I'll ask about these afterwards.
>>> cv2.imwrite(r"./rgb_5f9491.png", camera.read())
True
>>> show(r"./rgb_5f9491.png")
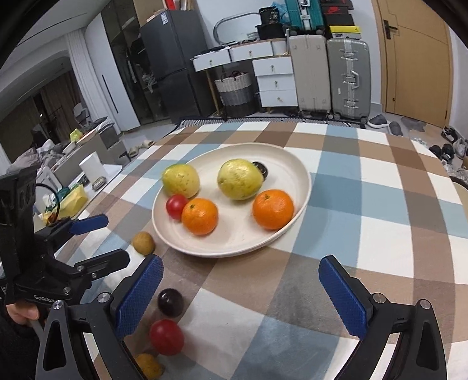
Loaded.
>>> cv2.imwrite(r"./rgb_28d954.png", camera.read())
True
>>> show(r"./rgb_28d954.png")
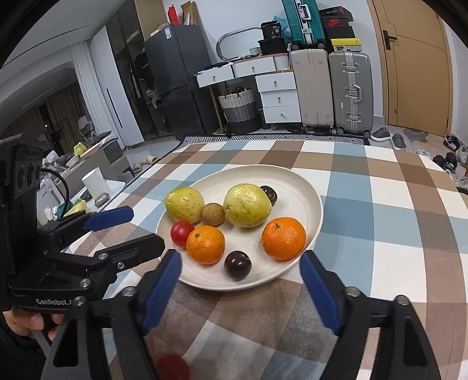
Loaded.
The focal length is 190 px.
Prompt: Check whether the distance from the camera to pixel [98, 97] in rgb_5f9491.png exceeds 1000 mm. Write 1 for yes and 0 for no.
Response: 1

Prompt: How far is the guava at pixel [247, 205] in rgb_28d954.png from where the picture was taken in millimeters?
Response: 200 mm.

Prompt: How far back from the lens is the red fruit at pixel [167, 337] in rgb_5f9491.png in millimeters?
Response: 111 mm.

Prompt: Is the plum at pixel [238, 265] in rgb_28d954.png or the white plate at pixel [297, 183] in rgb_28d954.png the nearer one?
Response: The plum.

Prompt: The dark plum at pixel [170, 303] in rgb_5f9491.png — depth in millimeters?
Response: 142 mm.

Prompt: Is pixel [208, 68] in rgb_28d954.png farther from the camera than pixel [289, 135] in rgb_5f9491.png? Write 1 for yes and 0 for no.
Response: 1

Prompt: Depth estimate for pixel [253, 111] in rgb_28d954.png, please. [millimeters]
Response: 1935 mm.

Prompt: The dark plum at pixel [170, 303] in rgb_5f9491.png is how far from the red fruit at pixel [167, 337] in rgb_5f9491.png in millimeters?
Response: 35 mm.

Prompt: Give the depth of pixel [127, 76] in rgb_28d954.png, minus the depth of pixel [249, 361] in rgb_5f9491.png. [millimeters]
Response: 2178 mm.

